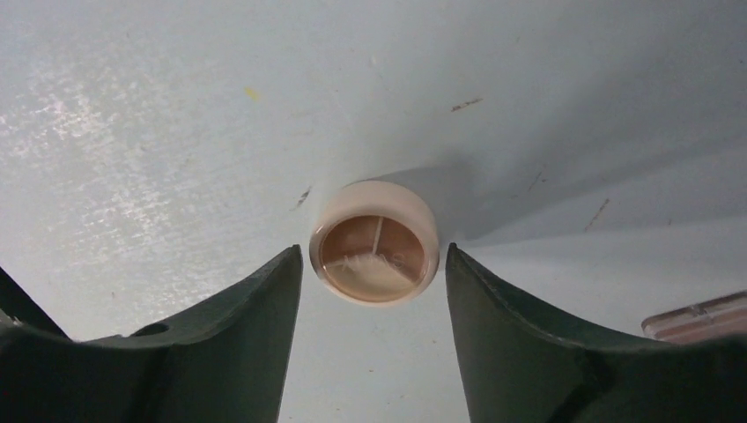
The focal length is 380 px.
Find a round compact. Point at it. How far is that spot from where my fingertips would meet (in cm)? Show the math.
Where the fingertips would meet: pixel (372, 254), depth ≈ 14.9 cm
Round compact: pixel (374, 238), depth ≈ 13.9 cm
Forward = object depth − fingertip depth = 13.9 − 14.9 = -1.0 cm
Right of the fingertips ≈ 0.1 cm
Down from the fingertips ≈ -0.7 cm
Total distance = √(forward² + right² + down²) = √((-1.0)² + 0.1² + (-0.7)²) = 1.2 cm
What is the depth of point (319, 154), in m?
0.141
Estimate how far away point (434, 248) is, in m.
0.140
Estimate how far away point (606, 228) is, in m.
0.144
